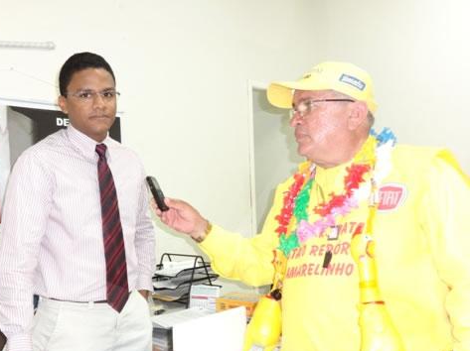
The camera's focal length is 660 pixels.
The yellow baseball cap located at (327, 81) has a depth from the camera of 163 cm.
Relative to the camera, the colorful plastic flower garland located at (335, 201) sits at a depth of 161 cm.
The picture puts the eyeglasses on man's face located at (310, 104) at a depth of 167 cm.
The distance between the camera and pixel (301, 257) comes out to 162 cm.
